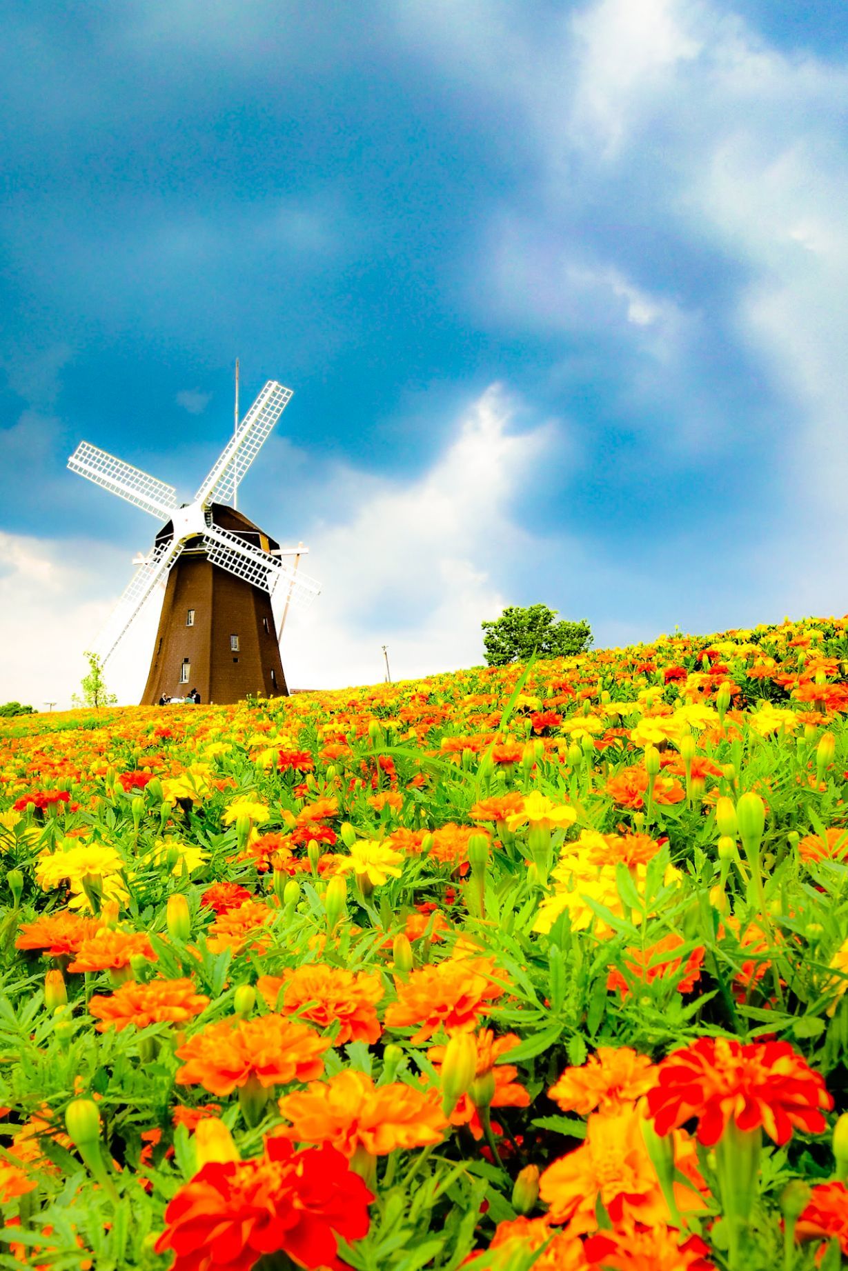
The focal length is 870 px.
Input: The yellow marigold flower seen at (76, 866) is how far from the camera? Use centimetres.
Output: Looks like 55.3 cm.
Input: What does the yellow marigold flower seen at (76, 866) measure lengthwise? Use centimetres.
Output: 5.5 cm end to end.
